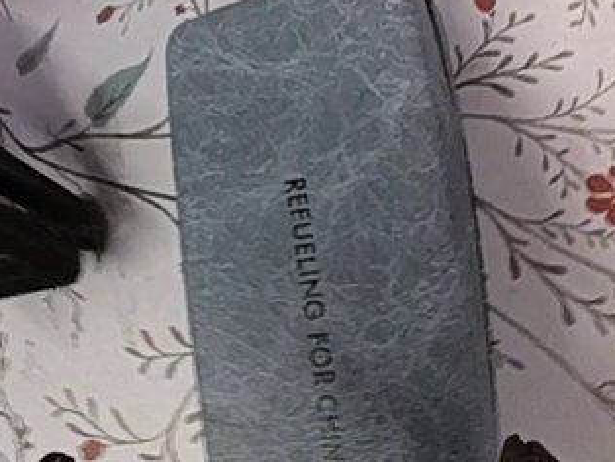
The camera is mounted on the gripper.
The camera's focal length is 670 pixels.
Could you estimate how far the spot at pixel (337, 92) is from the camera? 14.3 centimetres
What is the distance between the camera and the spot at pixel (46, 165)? 22.2 centimetres
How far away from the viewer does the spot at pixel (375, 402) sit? 13.7 centimetres
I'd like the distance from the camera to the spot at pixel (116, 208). 20.7 centimetres
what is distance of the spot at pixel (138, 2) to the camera 21.0 centimetres
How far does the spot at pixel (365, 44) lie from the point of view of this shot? 14.1 centimetres
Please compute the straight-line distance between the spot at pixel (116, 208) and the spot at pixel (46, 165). 3.7 centimetres
